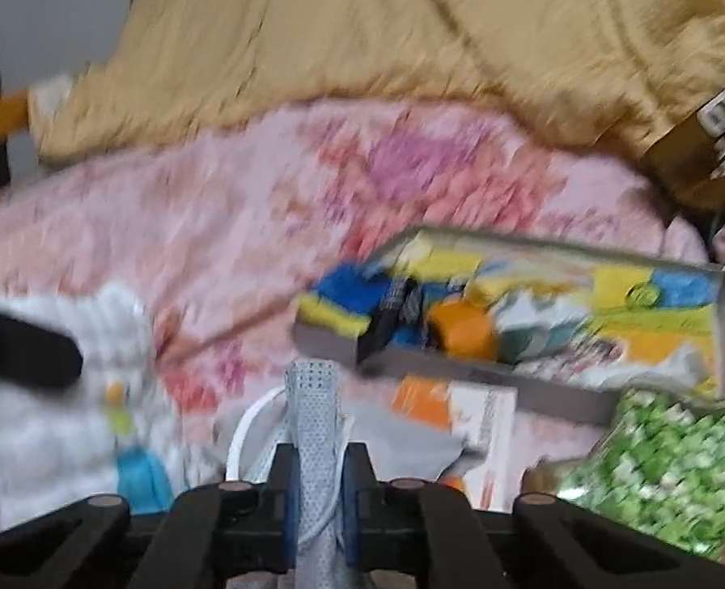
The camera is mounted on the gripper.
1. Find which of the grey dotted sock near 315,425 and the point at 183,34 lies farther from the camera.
the point at 183,34
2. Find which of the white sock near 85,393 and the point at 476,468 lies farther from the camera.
the point at 476,468
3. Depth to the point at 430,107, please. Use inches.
approximately 31.5 inches
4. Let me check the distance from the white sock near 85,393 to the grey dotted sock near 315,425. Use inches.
approximately 3.4 inches
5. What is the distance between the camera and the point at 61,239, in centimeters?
approximately 47.0 centimeters
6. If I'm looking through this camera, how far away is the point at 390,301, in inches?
approximately 17.6 inches
